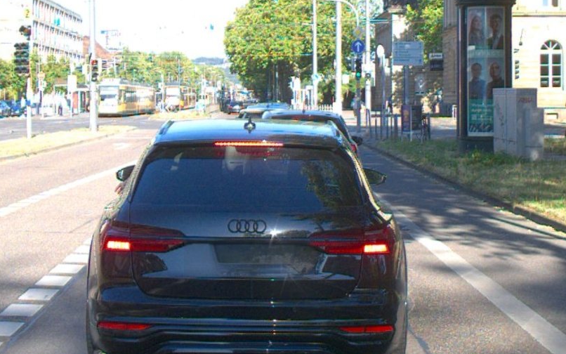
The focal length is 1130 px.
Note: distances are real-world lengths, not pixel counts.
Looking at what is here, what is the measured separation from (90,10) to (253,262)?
1811 inches

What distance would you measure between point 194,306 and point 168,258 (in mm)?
269

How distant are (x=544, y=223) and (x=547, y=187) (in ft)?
12.7

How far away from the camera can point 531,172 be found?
22.2 m

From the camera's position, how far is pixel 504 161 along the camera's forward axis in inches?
1015

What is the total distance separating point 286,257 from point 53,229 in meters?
8.39

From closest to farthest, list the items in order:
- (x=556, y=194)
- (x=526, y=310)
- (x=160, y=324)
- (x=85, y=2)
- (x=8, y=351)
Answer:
(x=160, y=324) < (x=8, y=351) < (x=526, y=310) < (x=556, y=194) < (x=85, y=2)

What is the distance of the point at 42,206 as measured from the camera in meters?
16.7

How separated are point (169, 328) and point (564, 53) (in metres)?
61.7

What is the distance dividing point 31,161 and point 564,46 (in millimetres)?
43166

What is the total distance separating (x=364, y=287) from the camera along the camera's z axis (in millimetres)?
5979

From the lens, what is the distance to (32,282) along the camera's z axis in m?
9.89

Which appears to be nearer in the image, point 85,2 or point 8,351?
point 8,351

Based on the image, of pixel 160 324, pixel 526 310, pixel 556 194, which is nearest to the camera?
pixel 160 324

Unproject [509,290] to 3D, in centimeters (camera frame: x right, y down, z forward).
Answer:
(194, 92, 980)

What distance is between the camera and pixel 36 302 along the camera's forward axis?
8.92 m

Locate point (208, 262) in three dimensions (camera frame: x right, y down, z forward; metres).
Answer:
(-0.37, 0.40, 5.64)

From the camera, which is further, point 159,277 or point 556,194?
point 556,194

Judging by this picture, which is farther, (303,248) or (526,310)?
(526,310)

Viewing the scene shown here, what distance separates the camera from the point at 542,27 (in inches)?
2544

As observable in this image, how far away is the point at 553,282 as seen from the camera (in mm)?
10235

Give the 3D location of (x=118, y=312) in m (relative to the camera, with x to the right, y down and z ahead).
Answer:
(-0.85, 0.67, 5.90)

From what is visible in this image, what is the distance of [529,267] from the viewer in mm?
11135
